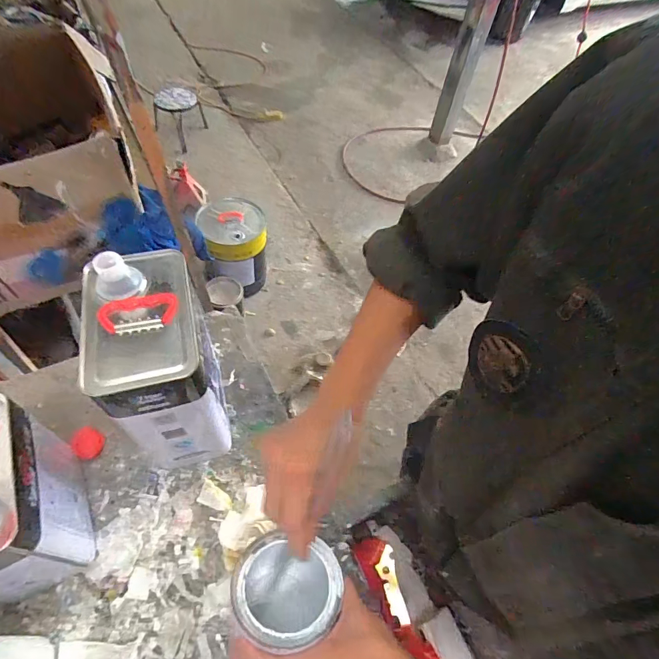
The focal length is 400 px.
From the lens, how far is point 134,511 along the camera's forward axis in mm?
537

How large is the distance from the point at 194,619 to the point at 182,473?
0.581 ft

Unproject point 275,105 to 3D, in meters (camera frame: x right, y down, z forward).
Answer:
(-0.350, -1.462, 2.579)

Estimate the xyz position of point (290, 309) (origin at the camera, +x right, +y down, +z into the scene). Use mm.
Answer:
(-171, -89, 1737)

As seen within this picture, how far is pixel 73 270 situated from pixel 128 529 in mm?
594

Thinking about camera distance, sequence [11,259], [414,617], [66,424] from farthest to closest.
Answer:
[11,259] > [414,617] > [66,424]

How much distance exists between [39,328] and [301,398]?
2.751 ft

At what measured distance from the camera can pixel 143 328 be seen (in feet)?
1.306

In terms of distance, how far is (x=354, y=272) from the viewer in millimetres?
1944

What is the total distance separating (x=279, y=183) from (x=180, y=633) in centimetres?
213.0

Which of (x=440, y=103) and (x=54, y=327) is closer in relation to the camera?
(x=54, y=327)

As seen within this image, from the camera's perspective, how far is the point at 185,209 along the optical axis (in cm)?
181.9

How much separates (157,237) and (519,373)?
827 millimetres

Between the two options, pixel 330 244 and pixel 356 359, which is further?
pixel 330 244

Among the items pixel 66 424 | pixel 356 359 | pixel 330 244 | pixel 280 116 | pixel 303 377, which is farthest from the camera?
pixel 280 116

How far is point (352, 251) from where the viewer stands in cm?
198.4

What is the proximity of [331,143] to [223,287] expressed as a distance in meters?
1.407

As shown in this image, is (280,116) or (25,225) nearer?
(25,225)

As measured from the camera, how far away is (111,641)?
0.455m

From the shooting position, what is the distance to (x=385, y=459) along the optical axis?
1440 millimetres

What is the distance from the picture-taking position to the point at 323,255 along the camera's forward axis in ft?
6.413

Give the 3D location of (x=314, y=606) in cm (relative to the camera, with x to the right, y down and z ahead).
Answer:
(-1.6, 30.5, 43.5)

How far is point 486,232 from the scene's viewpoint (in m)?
0.345
